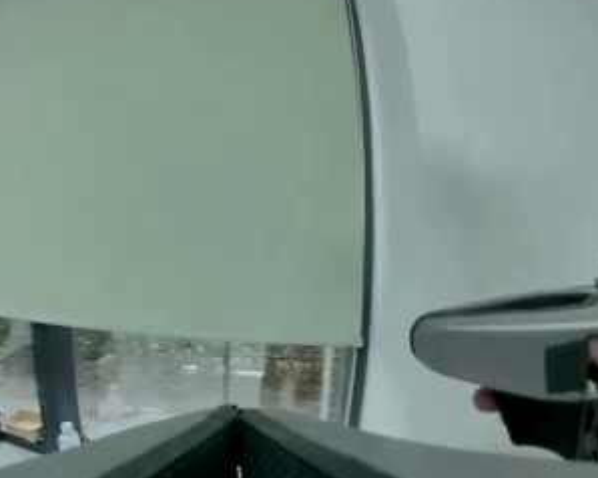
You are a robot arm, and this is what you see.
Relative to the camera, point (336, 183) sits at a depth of 722 mm.
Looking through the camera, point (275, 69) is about 722 mm away.
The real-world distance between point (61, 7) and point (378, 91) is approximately 1022 mm.
